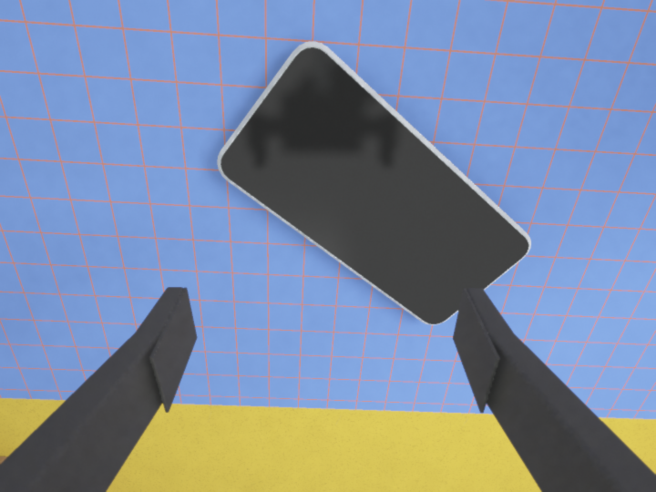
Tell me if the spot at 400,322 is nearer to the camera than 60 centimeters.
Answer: yes
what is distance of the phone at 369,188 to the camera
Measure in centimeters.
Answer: 20.3 centimeters
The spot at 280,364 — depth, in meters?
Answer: 0.270 meters
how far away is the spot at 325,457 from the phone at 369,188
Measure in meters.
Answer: 1.314 meters
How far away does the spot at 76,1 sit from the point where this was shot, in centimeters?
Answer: 17.1 centimeters
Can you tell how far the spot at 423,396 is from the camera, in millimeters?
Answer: 286 millimeters
